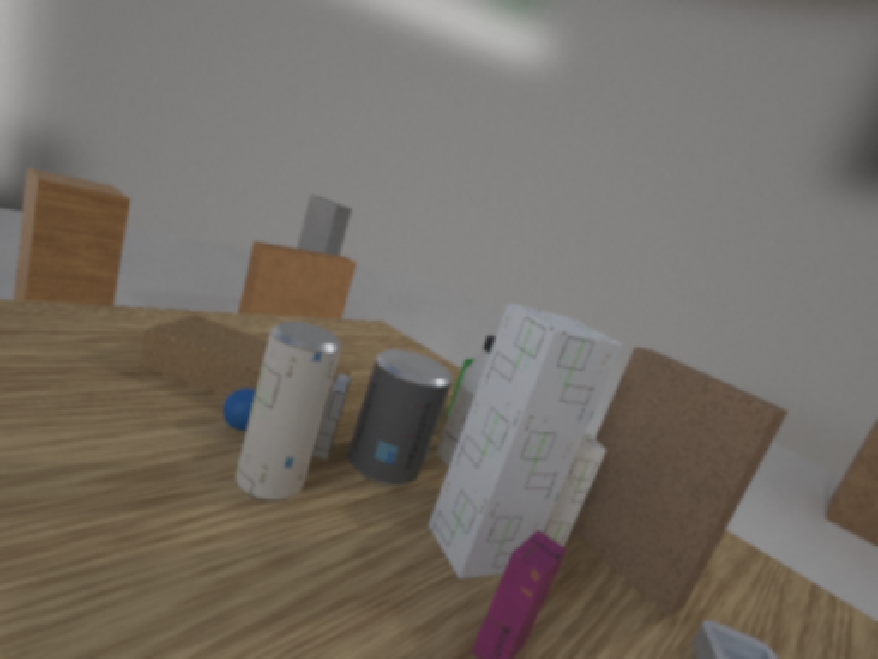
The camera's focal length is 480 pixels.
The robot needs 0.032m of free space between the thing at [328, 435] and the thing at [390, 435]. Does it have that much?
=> No.
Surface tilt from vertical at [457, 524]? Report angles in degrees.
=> 0
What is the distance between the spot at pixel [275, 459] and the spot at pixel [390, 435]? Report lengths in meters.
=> 0.104
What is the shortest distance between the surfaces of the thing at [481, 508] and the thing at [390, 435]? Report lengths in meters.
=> 0.051
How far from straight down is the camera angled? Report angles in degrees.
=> 77
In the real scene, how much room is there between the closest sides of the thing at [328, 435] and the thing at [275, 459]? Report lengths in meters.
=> 0.034
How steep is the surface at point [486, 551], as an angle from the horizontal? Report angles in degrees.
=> 90
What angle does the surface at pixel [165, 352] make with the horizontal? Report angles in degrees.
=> 90
